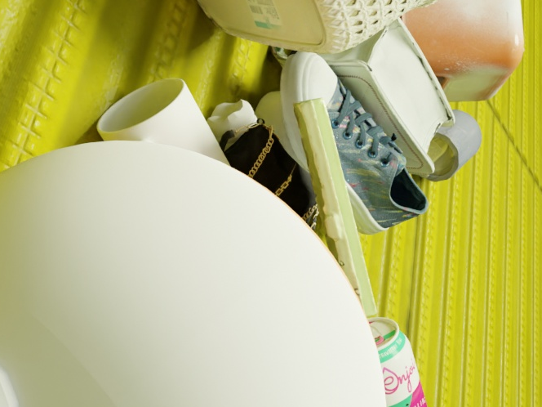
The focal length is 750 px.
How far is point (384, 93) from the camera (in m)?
0.78
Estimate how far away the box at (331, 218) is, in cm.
60.0
